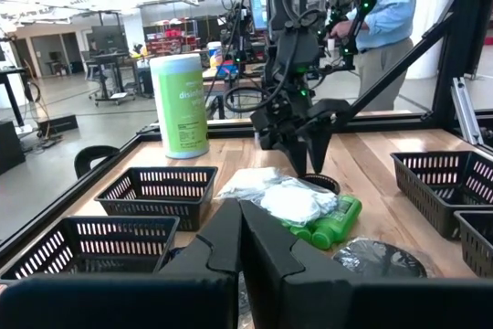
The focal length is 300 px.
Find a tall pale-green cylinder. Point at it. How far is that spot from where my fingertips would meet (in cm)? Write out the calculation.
Where the fingertips would meet: at (238, 219), depth ≈ 11.0 cm
Tall pale-green cylinder: at (175, 69), depth ≈ 59.5 cm
Forward = object depth − fingertip depth = 59.5 − 11.0 = 48.5 cm
Right of the fingertips ≈ -8.1 cm
Down from the fingertips ≈ -21.5 cm
Distance = √(forward² + right² + down²) = √(48.5² + (-8.1)² + (-21.5)²) = 53.7 cm
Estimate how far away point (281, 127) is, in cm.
49.5
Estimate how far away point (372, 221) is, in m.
0.39
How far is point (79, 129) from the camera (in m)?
4.31
